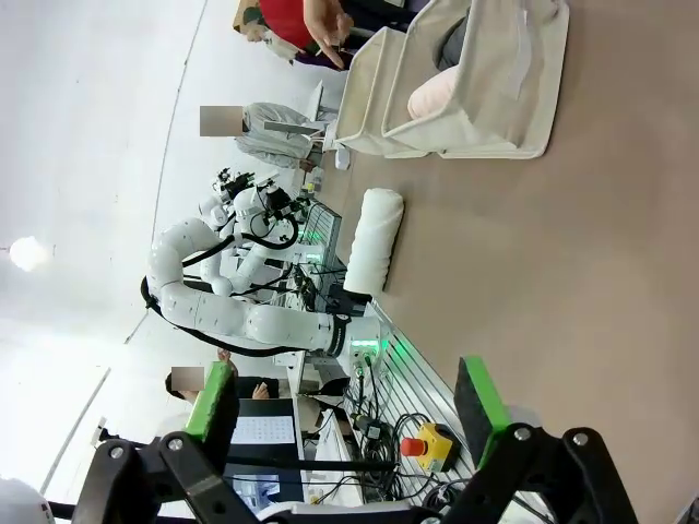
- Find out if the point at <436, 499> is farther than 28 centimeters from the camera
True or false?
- true
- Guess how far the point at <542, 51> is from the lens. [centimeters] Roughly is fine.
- 38 centimeters
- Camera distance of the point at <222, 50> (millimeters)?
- 4224 millimeters
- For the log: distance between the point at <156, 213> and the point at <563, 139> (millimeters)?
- 5213 millimeters
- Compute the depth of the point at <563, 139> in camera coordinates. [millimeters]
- 377 millimeters
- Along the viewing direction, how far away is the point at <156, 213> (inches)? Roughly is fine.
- 187 inches
